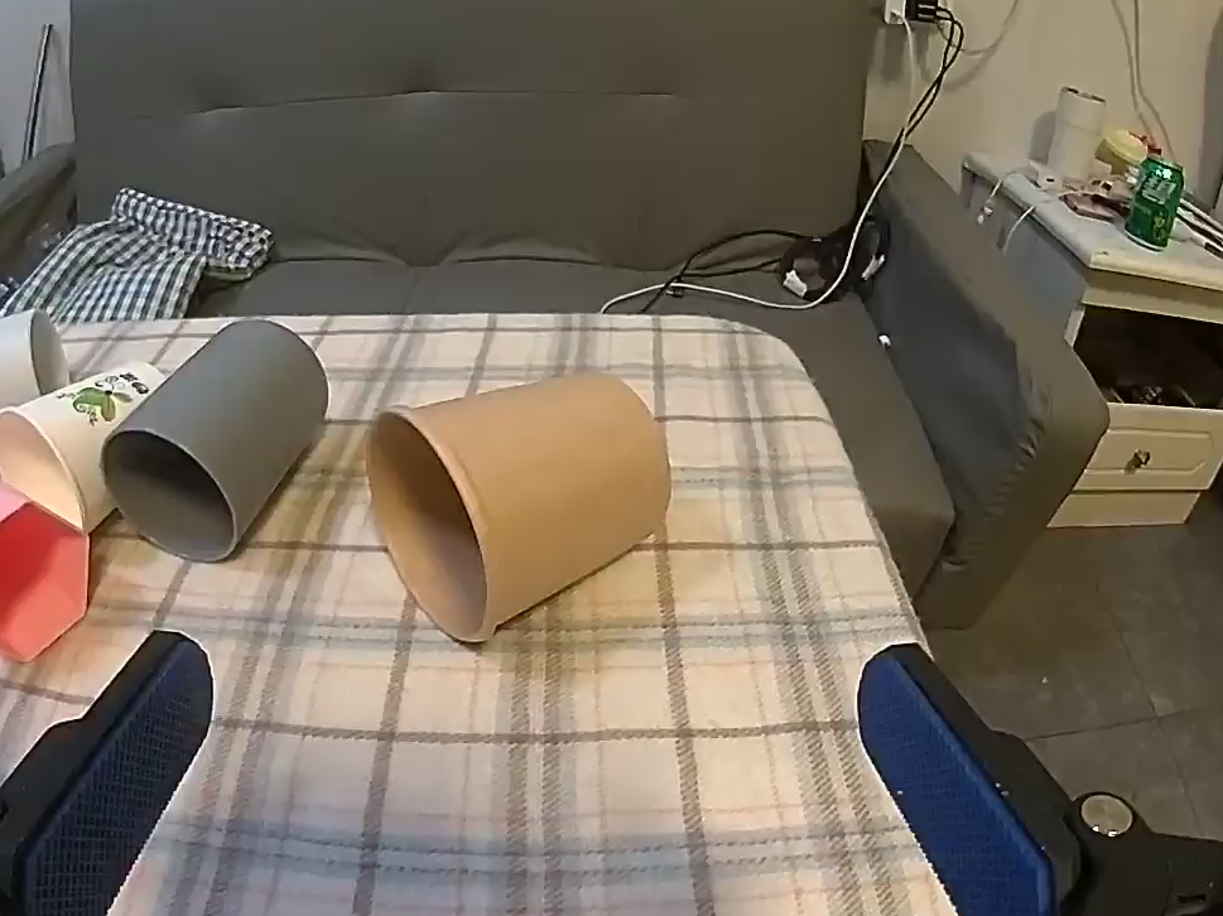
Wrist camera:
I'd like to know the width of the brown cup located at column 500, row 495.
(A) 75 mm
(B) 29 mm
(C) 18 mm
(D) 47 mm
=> A
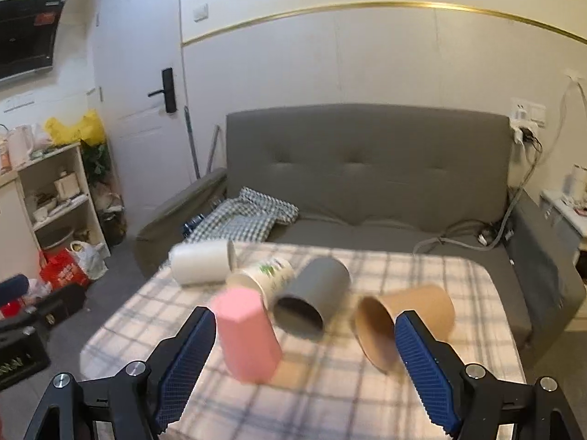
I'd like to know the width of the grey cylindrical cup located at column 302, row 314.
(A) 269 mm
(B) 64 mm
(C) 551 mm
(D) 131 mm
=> B
